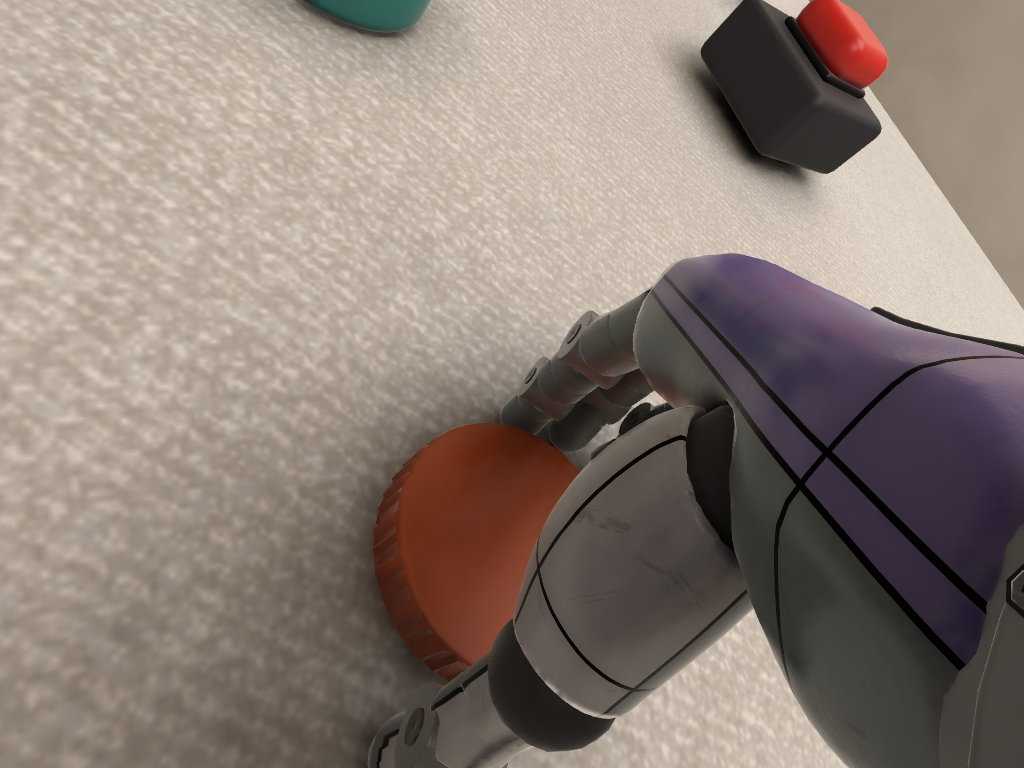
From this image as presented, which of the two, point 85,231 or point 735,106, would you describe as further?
point 735,106

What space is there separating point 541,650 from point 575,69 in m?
0.352

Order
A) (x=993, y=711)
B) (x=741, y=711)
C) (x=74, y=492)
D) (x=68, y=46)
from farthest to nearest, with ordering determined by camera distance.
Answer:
(x=741, y=711) > (x=68, y=46) > (x=74, y=492) > (x=993, y=711)

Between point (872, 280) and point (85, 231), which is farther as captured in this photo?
point (872, 280)

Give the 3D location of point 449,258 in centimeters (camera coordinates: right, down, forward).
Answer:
(-2.2, -4.5, 24.2)

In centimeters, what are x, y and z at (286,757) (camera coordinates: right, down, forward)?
(-4.7, 7.7, 14.0)

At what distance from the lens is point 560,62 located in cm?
36.9

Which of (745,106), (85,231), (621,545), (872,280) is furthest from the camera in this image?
(872,280)

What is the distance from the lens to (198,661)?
0.456 ft

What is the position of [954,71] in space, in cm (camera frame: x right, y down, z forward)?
(169.1, -119.4, 258.0)

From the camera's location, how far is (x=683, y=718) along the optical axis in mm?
202

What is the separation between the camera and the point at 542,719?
101mm

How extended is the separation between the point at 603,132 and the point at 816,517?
32.8 cm

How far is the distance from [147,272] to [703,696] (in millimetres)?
202

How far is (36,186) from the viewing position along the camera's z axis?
16.8cm

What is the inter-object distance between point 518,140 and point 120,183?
174 mm

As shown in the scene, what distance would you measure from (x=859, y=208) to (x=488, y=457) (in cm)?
49.5

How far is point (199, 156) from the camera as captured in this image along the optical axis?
20.1 centimetres

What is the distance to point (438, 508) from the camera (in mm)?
171

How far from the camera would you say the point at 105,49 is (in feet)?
0.658

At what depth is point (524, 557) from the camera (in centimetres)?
17.9

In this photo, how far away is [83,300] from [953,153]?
10.336 feet
